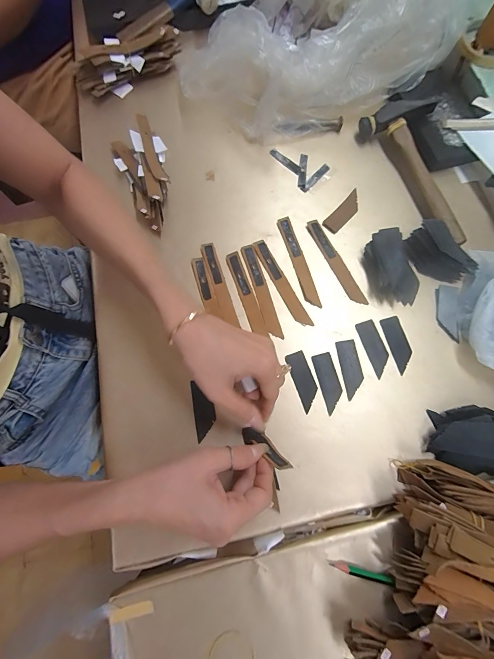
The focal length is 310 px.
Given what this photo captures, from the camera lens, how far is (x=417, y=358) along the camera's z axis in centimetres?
35.6

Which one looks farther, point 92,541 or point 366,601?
point 92,541

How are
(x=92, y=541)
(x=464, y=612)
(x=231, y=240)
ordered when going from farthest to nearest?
(x=92, y=541) → (x=231, y=240) → (x=464, y=612)

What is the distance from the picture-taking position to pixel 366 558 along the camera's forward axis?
0.971 ft

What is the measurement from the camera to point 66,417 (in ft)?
1.404

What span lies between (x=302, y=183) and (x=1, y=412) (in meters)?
0.486

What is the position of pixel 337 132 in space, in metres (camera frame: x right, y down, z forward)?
(0.130, -0.282, 0.447)

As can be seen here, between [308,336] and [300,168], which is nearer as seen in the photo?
[308,336]

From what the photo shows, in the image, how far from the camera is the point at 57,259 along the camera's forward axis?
467mm

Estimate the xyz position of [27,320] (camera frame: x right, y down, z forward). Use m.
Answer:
(-0.267, -0.010, 0.379)

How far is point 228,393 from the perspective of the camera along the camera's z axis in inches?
11.16

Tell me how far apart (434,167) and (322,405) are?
35.6 cm

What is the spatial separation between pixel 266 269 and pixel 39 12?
2.112 ft

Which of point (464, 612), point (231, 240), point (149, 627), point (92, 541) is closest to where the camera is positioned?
point (464, 612)

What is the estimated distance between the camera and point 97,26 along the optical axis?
47.1 cm

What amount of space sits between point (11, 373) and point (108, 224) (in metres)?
0.224

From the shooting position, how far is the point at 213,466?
10.50 inches

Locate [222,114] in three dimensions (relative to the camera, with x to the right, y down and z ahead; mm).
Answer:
(-35, -312, 451)

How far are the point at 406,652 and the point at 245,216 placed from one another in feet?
1.503

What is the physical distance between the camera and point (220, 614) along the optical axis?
28.1 cm

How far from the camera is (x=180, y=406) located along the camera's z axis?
340mm

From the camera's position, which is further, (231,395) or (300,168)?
(300,168)

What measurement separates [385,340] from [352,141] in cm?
29.3
